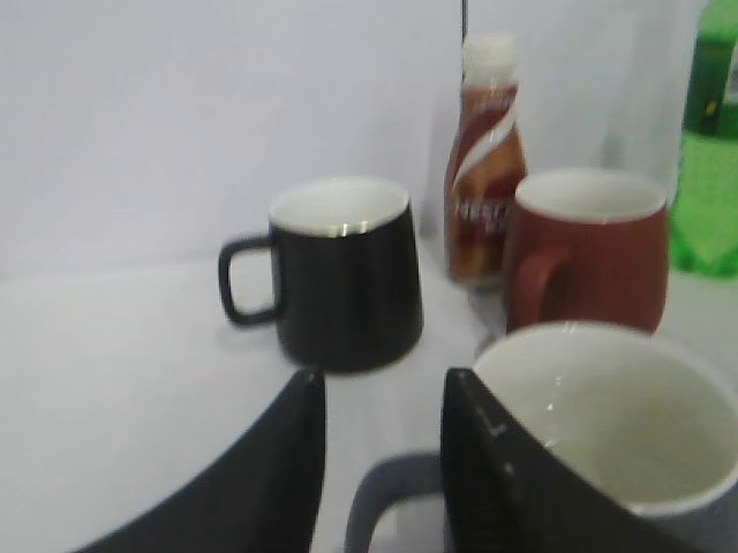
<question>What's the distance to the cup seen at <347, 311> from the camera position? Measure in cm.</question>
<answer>Roughly 29.8cm.</answer>
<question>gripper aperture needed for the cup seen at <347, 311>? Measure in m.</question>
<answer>About 0.110m, judging by the image.</answer>
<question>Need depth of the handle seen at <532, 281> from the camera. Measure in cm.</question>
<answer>About 27.6cm from the camera.</answer>
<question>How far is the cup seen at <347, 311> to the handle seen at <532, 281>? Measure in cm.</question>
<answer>Roughly 9.4cm in a straight line.</answer>
